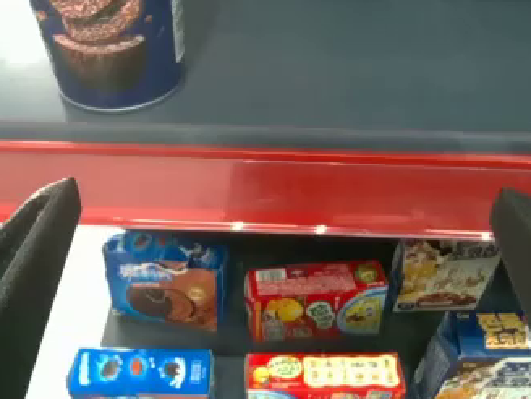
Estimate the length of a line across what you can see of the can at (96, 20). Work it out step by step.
Actual size ≈ 6.2 cm
Edge pixels: (38, 23), (180, 18)
Size in the image = √((180 - 38)² + (23 - 18)²) = 142 px
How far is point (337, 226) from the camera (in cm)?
25.2
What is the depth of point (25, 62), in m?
0.278
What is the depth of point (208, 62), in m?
0.277
